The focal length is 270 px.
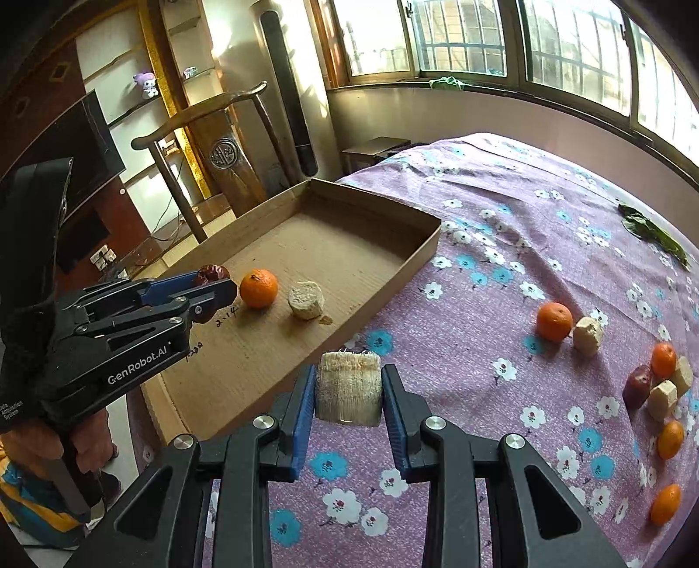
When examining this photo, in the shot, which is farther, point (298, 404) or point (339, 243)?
point (339, 243)

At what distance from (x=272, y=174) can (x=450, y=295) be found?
201.7 cm

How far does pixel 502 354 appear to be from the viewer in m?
0.181

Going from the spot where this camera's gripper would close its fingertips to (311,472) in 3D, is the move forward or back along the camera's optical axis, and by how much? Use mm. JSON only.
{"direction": "forward", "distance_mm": 22}

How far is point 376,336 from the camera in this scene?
8.44 inches

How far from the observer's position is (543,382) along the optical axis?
15.7 cm

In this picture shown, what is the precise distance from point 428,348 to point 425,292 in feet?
0.197

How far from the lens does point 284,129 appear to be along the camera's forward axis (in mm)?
1583

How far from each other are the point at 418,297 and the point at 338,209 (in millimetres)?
172

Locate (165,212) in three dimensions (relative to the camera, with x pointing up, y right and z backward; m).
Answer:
(0.675, -1.360, -1.618)

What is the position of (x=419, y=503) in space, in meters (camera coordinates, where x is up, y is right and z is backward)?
(-0.124, 0.046, -0.126)

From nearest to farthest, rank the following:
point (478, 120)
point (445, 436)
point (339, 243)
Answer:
1. point (445, 436)
2. point (339, 243)
3. point (478, 120)

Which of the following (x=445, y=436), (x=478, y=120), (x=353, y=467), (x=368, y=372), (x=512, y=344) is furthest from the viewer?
(x=478, y=120)

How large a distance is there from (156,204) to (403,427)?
2.171m

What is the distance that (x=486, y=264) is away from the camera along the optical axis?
0.804 feet

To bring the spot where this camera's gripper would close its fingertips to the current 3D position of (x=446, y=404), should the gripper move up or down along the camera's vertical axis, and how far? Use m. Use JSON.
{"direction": "down", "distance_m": 0.035}

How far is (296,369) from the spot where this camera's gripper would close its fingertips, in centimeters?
5.2

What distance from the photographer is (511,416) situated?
0.148 m

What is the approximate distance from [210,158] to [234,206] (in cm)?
17.5

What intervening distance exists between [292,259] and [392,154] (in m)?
1.238

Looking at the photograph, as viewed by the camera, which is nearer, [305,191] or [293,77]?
[305,191]

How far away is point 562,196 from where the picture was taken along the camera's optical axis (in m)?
0.313

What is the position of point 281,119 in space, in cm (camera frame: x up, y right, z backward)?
(127.0, -44.7, -152.5)

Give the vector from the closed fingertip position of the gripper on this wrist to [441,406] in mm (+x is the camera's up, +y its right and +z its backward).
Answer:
(-35, 65, -37)

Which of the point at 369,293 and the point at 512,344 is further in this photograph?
the point at 369,293

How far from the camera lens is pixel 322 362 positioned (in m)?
0.116

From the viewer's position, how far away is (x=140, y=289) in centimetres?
14.7
